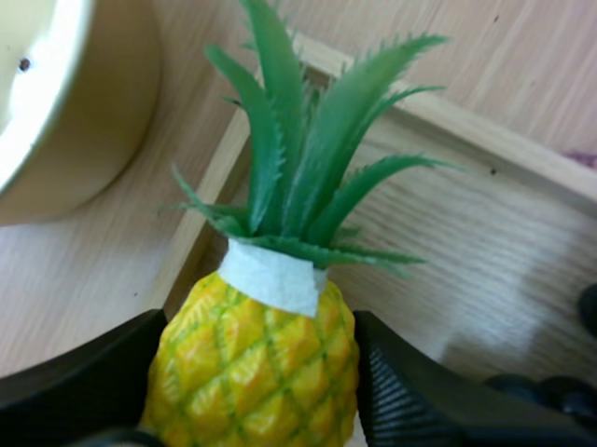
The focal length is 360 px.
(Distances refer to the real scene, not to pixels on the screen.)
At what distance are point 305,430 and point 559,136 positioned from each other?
133mm

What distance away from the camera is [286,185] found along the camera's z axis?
0.083 metres

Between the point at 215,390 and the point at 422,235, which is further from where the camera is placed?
the point at 422,235

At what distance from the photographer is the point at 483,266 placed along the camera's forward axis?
0.417ft

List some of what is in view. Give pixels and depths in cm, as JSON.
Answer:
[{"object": "pineapple", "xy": [254, 358], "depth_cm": 7.7}]

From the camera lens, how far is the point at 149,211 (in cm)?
15.4

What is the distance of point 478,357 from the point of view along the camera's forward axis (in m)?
0.127

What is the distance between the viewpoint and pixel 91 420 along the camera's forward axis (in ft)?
0.258

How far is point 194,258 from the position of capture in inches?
5.23

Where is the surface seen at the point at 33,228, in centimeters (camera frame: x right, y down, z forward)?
(-12.1, 0.1, 16.1)

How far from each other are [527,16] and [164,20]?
5.64 inches

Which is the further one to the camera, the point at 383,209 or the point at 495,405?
the point at 383,209

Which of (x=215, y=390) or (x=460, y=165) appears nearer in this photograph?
(x=215, y=390)

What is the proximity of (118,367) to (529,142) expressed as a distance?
0.433 ft

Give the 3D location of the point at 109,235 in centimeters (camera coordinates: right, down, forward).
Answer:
(-8.3, 0.4, 15.6)

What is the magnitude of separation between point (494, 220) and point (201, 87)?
0.412ft

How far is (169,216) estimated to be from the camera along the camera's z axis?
153 mm

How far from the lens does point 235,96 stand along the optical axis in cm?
14.9
